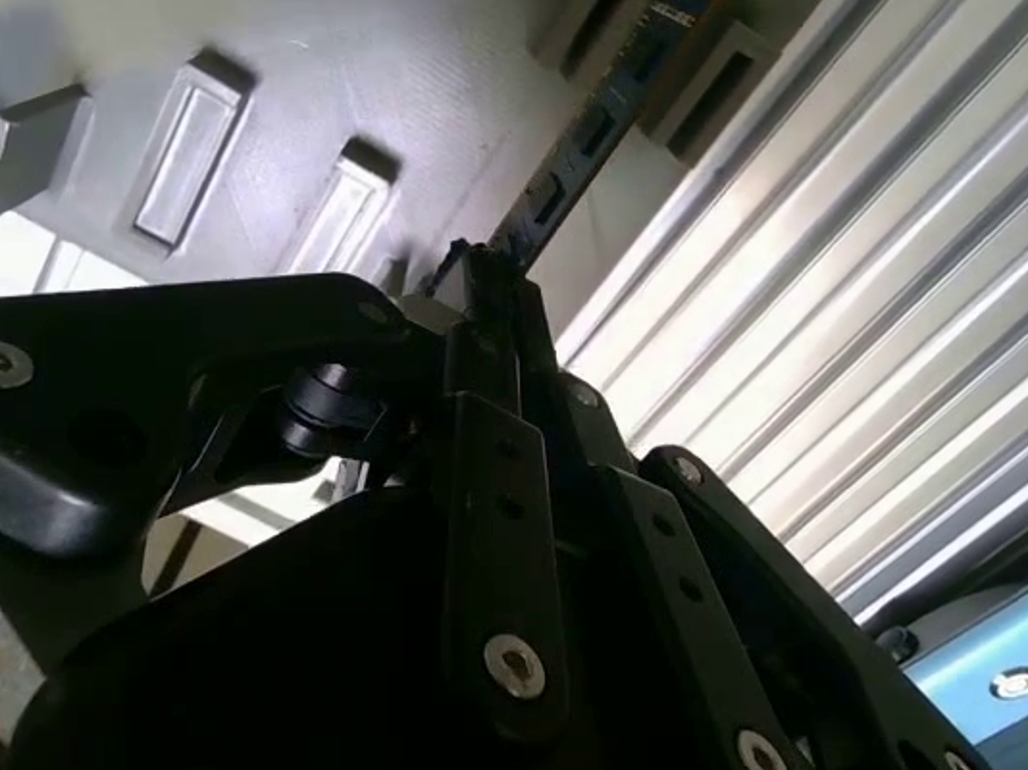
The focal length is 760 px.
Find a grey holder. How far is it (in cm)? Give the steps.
Position in the image: (692, 104)
Edges: (662, 143), (750, 31)
Size in the image = √((750 - 662)² + (143 - 31)²) = 142 px
Actual size ≈ 3.4 cm
Depth = focal length × actual size / size in the image = 760 × 3.4 / 142 = 18.2 cm
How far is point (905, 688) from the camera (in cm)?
8.5
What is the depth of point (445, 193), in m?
0.23
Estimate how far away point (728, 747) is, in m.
0.06
